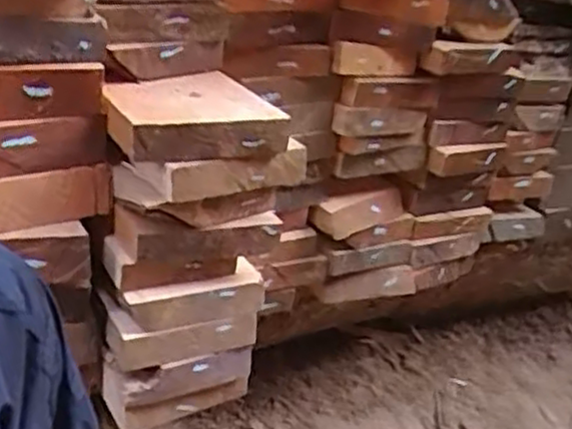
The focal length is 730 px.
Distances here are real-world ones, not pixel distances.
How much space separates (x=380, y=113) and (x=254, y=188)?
238 mm

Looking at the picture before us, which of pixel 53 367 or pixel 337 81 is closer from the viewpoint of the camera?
pixel 53 367

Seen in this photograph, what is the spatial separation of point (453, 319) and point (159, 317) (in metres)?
0.776

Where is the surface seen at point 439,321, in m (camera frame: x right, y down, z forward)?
(0.265, 0.185, 1.255)

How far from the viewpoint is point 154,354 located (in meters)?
0.601

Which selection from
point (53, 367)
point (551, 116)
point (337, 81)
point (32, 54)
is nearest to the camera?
point (53, 367)

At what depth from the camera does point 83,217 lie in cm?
60.2

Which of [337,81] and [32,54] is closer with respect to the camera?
[32,54]

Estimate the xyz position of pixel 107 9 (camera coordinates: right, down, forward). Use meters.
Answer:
(-0.143, -0.165, 0.591)

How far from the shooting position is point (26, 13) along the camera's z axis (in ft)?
1.740

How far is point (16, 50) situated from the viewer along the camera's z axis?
1.725ft

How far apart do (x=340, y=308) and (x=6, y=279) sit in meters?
0.614

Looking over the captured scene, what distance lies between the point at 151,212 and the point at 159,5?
0.596ft

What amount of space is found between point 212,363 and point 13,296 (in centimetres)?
28.8

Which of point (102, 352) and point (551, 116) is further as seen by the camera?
point (551, 116)

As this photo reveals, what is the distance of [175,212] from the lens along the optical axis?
1.863 feet

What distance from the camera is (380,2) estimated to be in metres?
0.733

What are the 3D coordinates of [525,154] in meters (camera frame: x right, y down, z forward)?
(0.314, -0.078, 0.948)

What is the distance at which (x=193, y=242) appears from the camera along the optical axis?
591 millimetres

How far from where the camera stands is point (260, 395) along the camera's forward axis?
1.000 metres

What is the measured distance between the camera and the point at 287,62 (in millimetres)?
719

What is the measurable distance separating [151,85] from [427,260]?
438 millimetres

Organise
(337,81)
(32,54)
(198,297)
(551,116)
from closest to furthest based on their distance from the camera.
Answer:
(32,54), (198,297), (337,81), (551,116)
